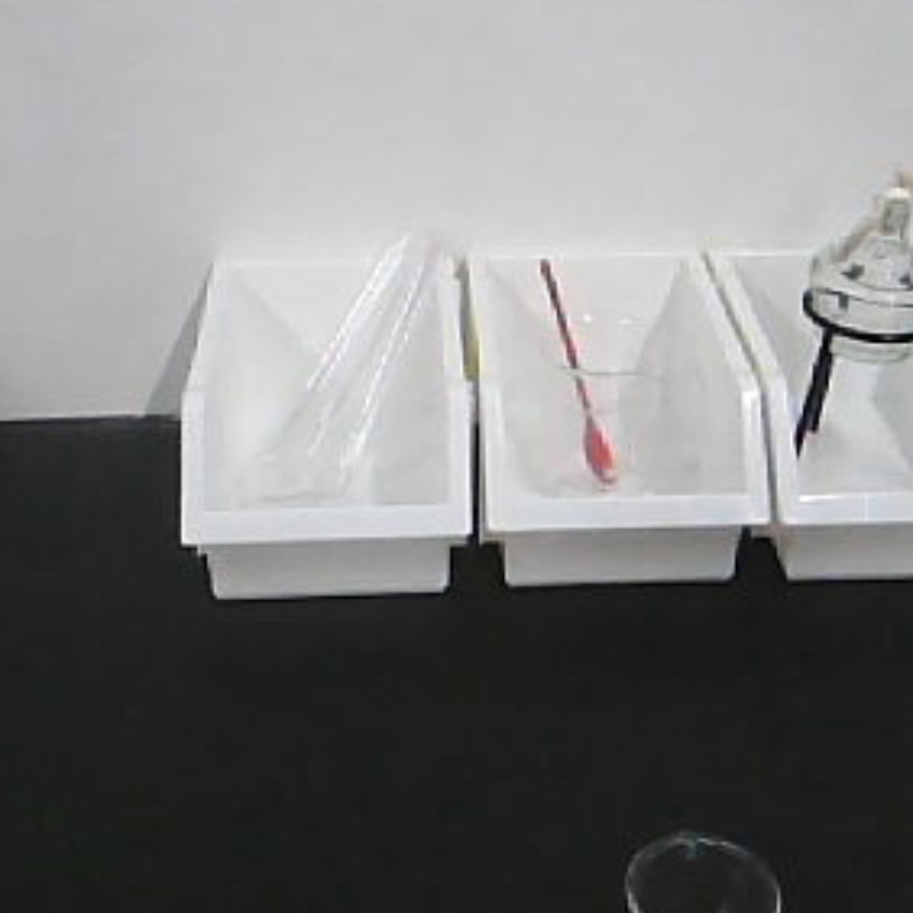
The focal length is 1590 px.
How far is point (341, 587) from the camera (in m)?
0.879
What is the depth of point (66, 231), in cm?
100.8
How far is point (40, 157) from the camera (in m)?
0.987
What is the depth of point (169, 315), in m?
1.036
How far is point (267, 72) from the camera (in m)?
0.977
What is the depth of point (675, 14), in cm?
97.9
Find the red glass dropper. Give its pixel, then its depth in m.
(597, 441), 0.985 m
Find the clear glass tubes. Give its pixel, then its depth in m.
(341, 357), 1.030 m
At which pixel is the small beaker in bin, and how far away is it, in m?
(603, 409), 0.994 m
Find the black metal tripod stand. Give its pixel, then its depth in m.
(814, 399), 1.053 m
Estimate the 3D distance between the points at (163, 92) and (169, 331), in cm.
16.3
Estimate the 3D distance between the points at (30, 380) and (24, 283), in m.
0.072
